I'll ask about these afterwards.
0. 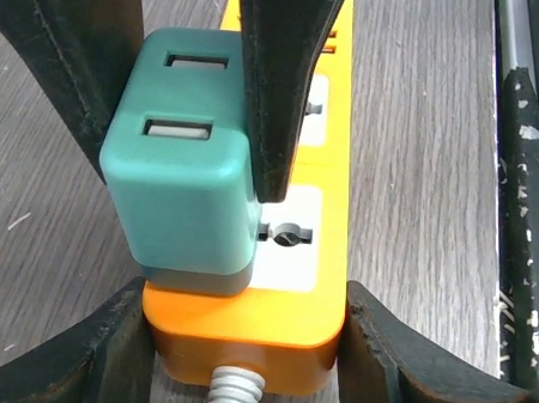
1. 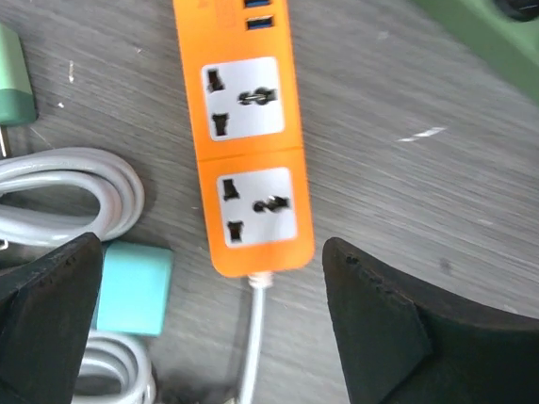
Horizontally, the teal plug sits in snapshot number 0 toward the left.
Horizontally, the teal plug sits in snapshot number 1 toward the left.
